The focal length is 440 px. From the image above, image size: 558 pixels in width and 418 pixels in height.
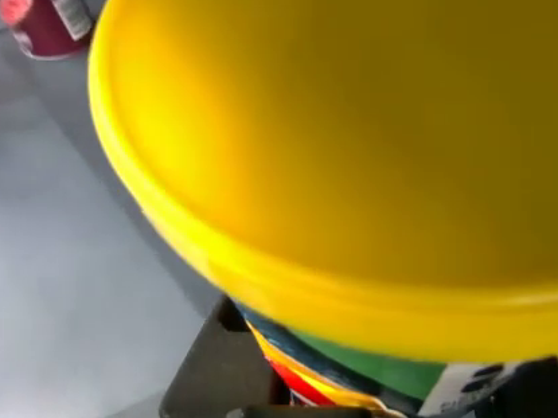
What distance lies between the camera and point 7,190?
334mm

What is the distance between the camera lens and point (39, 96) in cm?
39.0

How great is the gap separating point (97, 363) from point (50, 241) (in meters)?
0.094

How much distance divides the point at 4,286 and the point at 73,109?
0.504ft

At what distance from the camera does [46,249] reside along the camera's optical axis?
0.304 m

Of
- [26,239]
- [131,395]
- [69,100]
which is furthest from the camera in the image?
[69,100]

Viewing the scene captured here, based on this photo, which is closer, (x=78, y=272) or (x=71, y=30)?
(x=78, y=272)

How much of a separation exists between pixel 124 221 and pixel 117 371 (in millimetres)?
101

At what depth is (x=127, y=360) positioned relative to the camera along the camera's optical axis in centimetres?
25.8

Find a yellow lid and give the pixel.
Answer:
(432, 151)

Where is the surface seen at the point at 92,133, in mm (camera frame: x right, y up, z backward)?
(-141, 58, -361)

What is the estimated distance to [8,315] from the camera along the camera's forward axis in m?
0.280

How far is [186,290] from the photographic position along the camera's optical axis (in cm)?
27.9

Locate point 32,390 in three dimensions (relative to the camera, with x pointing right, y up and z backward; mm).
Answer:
(-130, -98, -254)

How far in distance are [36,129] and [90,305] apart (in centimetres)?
16.5

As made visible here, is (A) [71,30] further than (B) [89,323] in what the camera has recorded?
Yes

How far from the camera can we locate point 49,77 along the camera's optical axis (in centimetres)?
40.3

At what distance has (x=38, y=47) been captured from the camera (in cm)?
39.9
